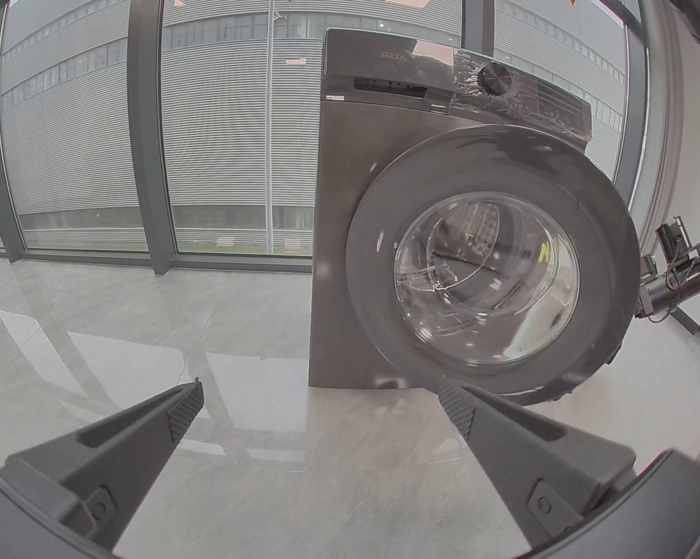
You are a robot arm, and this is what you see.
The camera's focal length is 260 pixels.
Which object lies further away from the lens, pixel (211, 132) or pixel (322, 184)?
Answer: pixel (211, 132)
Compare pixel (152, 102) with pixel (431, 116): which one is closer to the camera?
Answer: pixel (431, 116)
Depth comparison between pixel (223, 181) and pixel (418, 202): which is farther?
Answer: pixel (223, 181)
